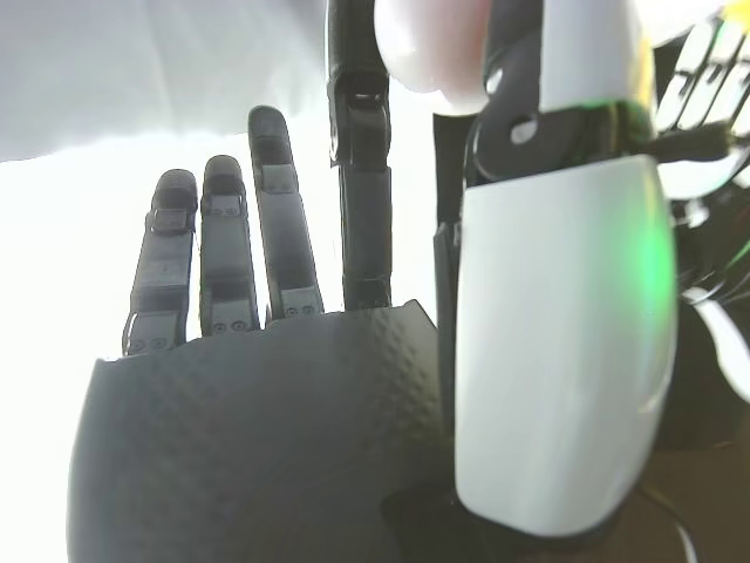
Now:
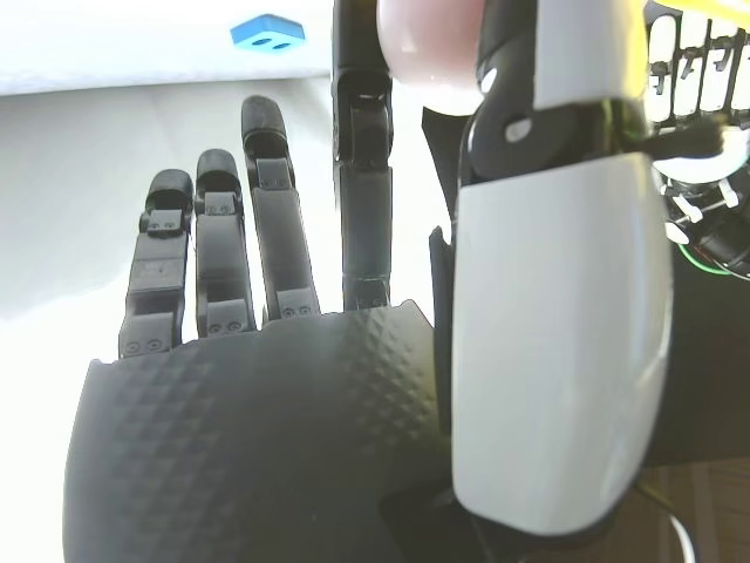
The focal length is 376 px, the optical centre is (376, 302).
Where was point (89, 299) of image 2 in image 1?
[49, 180]
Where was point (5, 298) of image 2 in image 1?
out of view
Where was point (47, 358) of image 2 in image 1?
out of view
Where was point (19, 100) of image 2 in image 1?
out of view
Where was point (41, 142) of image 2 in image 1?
out of view
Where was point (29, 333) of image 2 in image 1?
out of view
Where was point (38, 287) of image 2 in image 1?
out of view
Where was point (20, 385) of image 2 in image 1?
out of view
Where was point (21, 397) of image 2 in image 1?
out of view
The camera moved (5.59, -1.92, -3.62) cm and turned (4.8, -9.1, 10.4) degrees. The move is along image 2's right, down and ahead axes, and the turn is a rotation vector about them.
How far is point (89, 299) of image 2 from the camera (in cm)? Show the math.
In image 1: (49, 180)
Lens distortion: too large to triangulate
Estimated depth ≈ 28.7 cm
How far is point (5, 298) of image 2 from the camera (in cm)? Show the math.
In image 1: out of view, so can't triangulate
Estimated depth ≈ 25.4 cm
